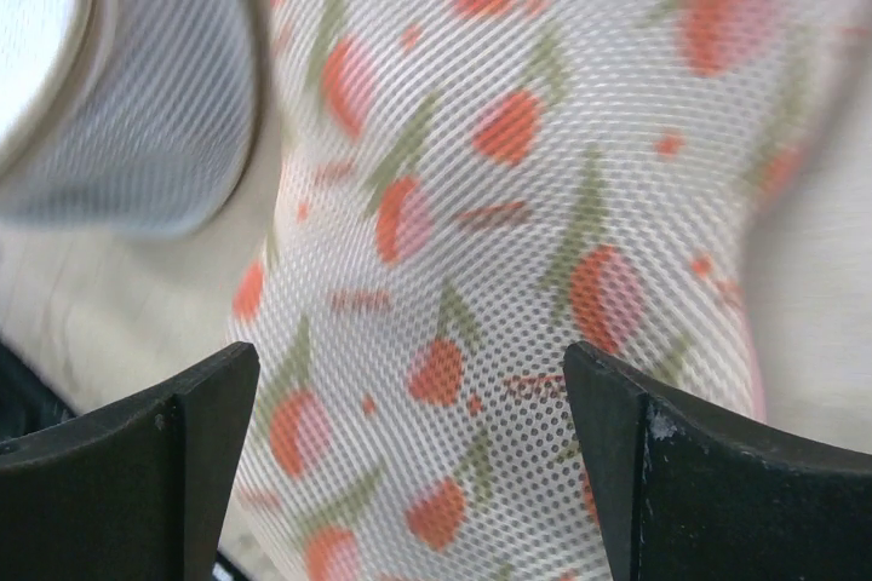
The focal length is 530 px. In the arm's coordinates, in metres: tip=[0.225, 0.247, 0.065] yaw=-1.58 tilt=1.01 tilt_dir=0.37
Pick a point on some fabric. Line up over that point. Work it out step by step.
Fabric: at (411, 354)
Spot straight below the gripper: (432, 349)
Offset right in the image ~ -0.008 m
Offset up in the image ~ -0.002 m
Image right, in the arm's axes = (cos(yaw), sin(yaw)) = (cos(-1.58), sin(-1.58)) = (-0.009, -1.000)
Image up, in the arm's axes = (-sin(yaw), cos(yaw)) = (1.000, -0.009)
Move = offset right * image right + offset up * image up = -0.008 * (-0.009, -1.000) + (-0.002) * (1.000, -0.009) = (-0.002, 0.008) m
New position = tip + move = (0.225, 0.247) + (-0.002, 0.008) = (0.223, 0.255) m
Distance to move = sqrt((-0.002)**2 + 0.008**2) = 0.008 m
Lined up before the move (within 0.02 m)? 0.008 < 0.02, so yes
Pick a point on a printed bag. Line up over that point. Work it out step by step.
Printed bag: at (425, 291)
Spot straight below the gripper: (432, 349)
Offset right in the image ~ -0.002 m
Offset up in the image ~ 0.018 m
Image right, in the arm's axes = (cos(yaw), sin(yaw)) = (cos(-1.58), sin(-1.58)) = (-0.009, -1.000)
Image up, in the arm's axes = (-sin(yaw), cos(yaw)) = (1.000, -0.009)
Move = offset right * image right + offset up * image up = -0.002 * (-0.009, -1.000) + 0.018 * (1.000, -0.009) = (0.018, 0.002) m
New position = tip + move = (0.225, 0.247) + (0.018, 0.002) = (0.243, 0.249) m
Distance to move = sqrt(0.018**2 + 0.002**2) = 0.018 m
Lined up before the move (within 0.02 m)? 0.018 < 0.02, so yes
